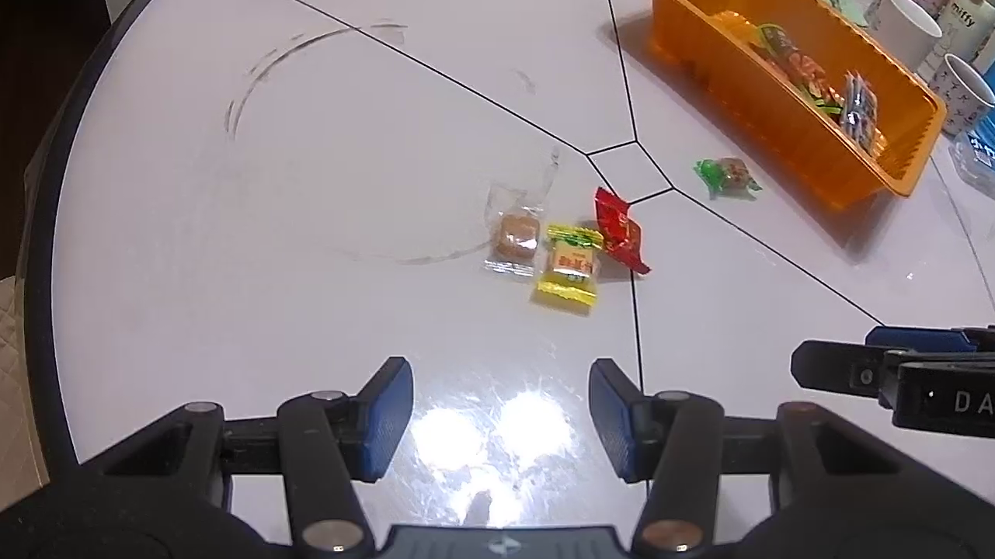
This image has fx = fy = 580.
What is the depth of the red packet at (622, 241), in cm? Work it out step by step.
Real span ~ 5.0 cm
Endpoints: (606, 189), (633, 272)
Span in pixels = sqrt((633 - 606)**2 + (272 - 189)**2) = 87 px
Distance from the camera = focal length * real span / span in pixels = 580 * 5.0 / 87 = 33.3 cm
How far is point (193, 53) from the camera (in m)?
0.372
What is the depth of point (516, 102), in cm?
39.8
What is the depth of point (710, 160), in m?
0.404
